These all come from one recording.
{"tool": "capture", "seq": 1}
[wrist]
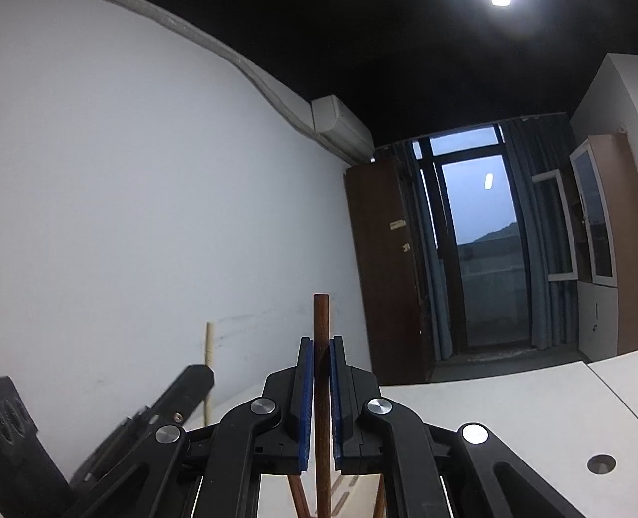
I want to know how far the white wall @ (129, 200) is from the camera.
It's about 0.80 m away.
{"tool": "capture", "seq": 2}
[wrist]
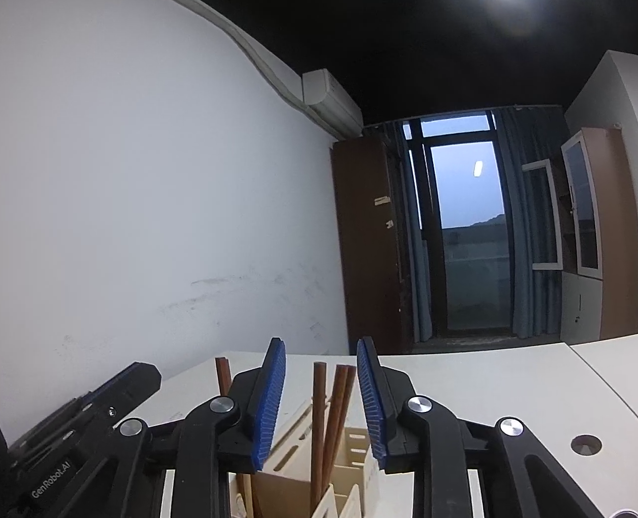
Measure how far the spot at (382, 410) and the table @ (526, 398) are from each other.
Estimated: 0.61 m.
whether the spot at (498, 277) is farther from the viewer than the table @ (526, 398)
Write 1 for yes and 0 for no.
1
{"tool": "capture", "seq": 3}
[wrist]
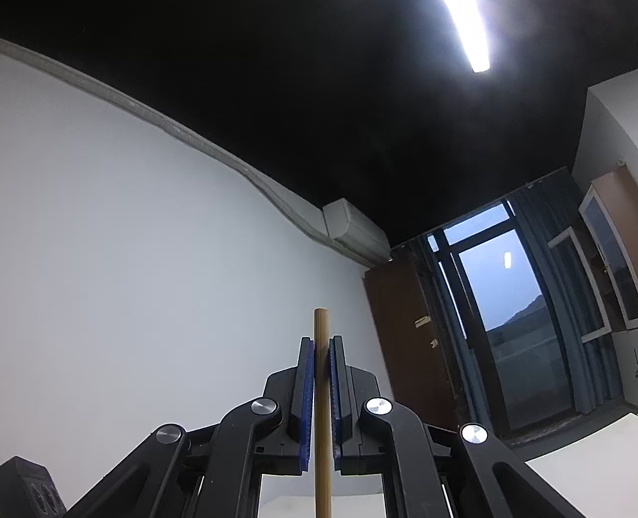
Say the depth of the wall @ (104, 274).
Roughly 0.75 m.
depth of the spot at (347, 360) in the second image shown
Estimated at 0.84 m.
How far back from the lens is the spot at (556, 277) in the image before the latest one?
Roughly 2.34 m from the viewpoint.
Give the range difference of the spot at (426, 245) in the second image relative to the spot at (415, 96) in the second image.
That's about 0.48 m.
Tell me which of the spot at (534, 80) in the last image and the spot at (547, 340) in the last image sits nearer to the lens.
The spot at (534, 80) in the last image is closer to the camera.
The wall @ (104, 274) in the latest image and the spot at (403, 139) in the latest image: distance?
About 2.06 m apart.
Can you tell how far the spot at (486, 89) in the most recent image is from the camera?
The camera is 1.70 m from the spot at (486, 89) in the most recent image.
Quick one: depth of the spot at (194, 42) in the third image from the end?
That's 1.11 m.
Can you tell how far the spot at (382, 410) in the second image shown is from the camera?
It's about 0.08 m away.
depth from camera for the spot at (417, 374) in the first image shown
I'd say 2.17 m.
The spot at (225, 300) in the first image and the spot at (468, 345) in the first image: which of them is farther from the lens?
The spot at (468, 345) in the first image sits farther back.
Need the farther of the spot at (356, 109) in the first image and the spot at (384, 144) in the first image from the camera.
The spot at (384, 144) in the first image is the farther one.
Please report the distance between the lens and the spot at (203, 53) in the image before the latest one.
I'd estimate 1.11 m.
